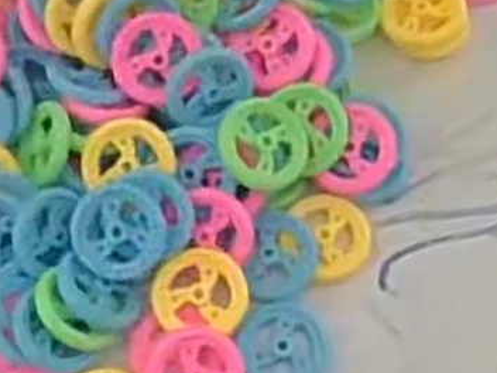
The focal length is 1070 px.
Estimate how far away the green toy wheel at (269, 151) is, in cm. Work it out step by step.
Edges: (264, 97), (264, 194)
True span ≈ 3.1 cm
Apparent span = 194 - 97 = 97 px
Distance = focal length * true span / apparent span = 1070 * 3.1 / 97 = 34.2 cm
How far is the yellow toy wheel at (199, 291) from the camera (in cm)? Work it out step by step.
Edges: (148, 294), (249, 294)
True span ≈ 3.2 cm
Apparent span = 249 - 148 = 101 px
Distance = focal length * true span / apparent span = 1070 * 3.2 / 101 = 33.9 cm
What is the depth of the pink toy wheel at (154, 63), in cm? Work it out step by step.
Edges: (178, 13), (123, 93)
True span ≈ 3.2 cm
Apparent span = sqrt((178 - 123)^2 + (93 - 13)^2) = 97 px
Distance = focal length * true span / apparent span = 1070 * 3.2 / 97 = 35.3 cm
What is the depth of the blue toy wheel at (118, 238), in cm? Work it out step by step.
Edges: (118, 181), (118, 282)
True span ≈ 3.1 cm
Apparent span = 282 - 181 = 101 px
Distance = focal length * true span / apparent span = 1070 * 3.1 / 101 = 32.8 cm
